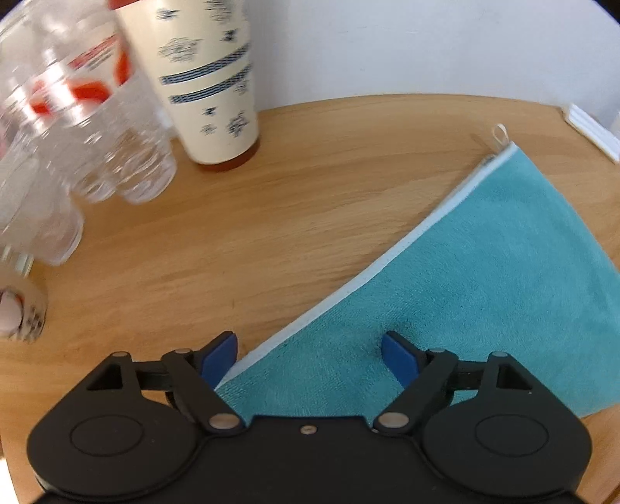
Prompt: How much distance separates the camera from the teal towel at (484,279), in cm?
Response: 22 cm or so.

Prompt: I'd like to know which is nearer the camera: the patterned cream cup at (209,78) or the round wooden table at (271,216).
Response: I'd say the patterned cream cup.

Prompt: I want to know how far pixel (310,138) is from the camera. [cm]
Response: Looks like 28 cm.

